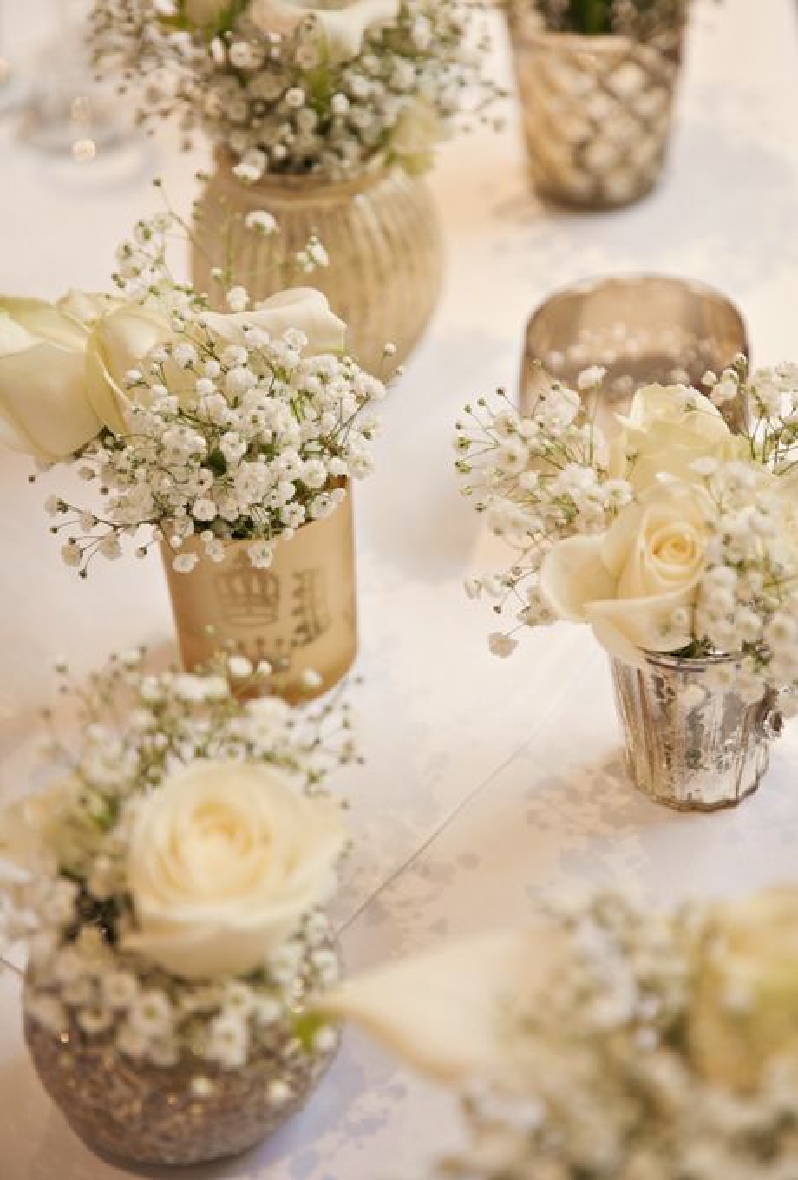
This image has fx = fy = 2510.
<question>At what distance from the camera does the gold vase with crown emblem at (274, 606) appear (inches)?</question>
<answer>The camera is 34.8 in from the gold vase with crown emblem at (274, 606).</answer>
<question>How far is the spot at (18, 625) located from the small glass votive holder at (630, 337) (inches)?</question>
<answer>approx 11.4 in</answer>
<question>Give me the range from the camera to the white rose at (226, 868). (in inches)</question>
<answer>The camera is 28.0 in from the white rose at (226, 868).</answer>
<question>How far does the camera sit from the speckled silver vase at (174, 1095) (inches)?</question>
<answer>It's 28.8 in away.</answer>
<question>From the camera's point of view, is the small glass votive holder at (630, 337) more than 60 in away? (yes/no)</question>
<answer>No</answer>
<question>Taking depth into account, what's the distance between the white rose at (226, 868) and the white flower cluster at (221, 427) (inches)?</question>
<answer>~6.7 in</answer>
